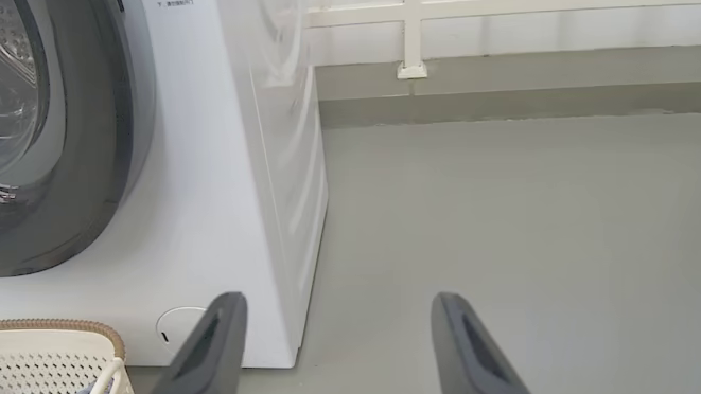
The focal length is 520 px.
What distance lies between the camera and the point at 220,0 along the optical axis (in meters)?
0.395

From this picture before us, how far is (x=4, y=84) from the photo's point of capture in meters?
0.483

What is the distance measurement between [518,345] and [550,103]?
694 mm

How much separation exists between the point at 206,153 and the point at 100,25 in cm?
13.8

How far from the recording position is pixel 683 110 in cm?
115.2

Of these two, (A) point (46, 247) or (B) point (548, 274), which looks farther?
(B) point (548, 274)

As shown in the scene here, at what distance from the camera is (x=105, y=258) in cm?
53.3

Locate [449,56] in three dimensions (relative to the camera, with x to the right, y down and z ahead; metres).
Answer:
(0.242, -0.349, 1.352)

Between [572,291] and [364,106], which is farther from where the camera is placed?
[364,106]

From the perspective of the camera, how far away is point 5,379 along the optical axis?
58.8 centimetres

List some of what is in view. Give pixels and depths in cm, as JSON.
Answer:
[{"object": "low kerb", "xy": [599, 83], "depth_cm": 115.8}]

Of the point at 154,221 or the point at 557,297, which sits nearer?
the point at 154,221

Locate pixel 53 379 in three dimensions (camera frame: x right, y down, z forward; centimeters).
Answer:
(-35.5, 21.8, 58.9)

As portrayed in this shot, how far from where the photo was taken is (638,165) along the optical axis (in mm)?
989

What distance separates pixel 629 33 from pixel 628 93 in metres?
0.246

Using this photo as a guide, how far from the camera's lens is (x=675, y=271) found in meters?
0.743

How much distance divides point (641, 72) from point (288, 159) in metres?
0.948

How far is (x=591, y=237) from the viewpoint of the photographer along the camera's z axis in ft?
2.694
